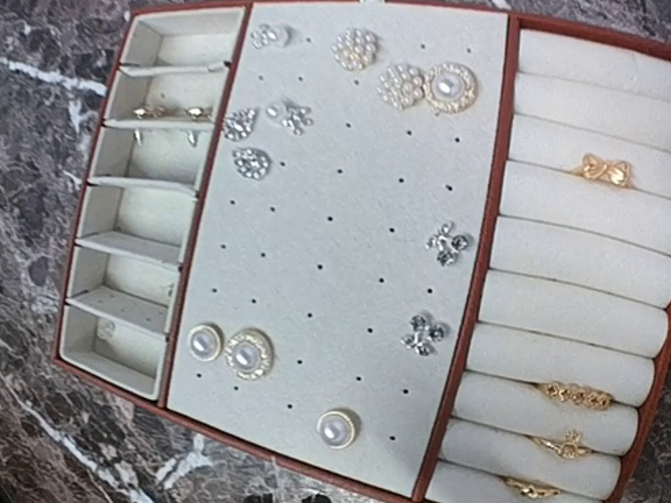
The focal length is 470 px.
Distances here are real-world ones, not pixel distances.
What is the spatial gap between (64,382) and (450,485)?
17.8cm

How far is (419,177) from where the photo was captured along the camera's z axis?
0.131m

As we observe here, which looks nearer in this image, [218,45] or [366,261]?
[366,261]

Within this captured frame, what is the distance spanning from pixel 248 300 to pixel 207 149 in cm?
5.4

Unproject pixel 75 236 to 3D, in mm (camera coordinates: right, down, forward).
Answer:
(-103, -7, 166)

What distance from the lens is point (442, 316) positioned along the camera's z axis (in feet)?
0.412

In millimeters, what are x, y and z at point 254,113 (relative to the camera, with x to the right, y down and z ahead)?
(-26, -45, 147)

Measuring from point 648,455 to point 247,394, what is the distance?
13.7cm

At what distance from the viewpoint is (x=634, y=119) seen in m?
0.116

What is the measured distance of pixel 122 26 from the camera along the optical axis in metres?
0.200

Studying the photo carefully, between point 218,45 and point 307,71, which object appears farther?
point 218,45

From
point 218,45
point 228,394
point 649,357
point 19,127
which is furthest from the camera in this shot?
point 19,127

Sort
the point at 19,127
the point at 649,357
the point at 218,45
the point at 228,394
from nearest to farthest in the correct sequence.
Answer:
the point at 649,357 → the point at 228,394 → the point at 218,45 → the point at 19,127

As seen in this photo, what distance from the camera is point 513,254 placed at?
0.122 meters

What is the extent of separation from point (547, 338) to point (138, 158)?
16.8 centimetres

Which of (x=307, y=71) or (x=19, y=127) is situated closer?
(x=307, y=71)

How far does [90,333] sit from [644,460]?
0.724 ft

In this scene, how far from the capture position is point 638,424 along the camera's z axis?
108 millimetres

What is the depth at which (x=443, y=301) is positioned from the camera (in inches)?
4.96

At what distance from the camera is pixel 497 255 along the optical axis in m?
0.123

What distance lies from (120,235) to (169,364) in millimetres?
63

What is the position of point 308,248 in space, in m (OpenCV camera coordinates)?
(-0.008, -0.001, 0.138)

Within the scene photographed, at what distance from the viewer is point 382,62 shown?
0.447 ft
